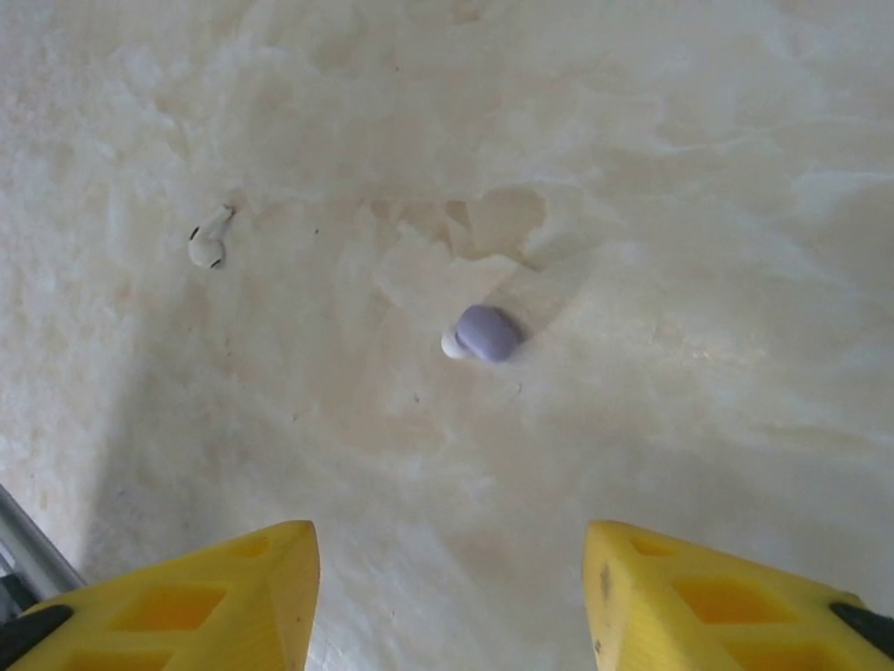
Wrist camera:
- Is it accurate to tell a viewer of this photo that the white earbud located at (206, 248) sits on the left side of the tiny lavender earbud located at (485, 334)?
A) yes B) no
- A) yes
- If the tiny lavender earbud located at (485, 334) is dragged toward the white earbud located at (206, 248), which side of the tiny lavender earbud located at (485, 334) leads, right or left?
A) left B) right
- A) left
